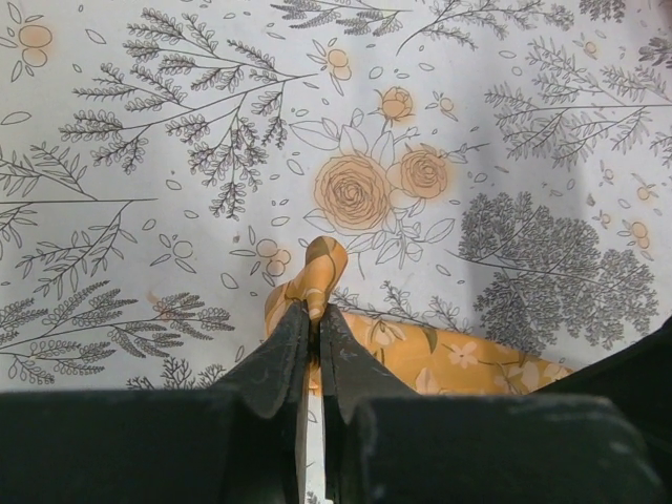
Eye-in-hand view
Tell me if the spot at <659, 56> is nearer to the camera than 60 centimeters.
yes
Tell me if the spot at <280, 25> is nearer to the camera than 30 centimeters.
yes
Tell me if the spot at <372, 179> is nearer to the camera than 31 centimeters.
yes
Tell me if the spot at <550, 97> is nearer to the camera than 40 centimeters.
yes
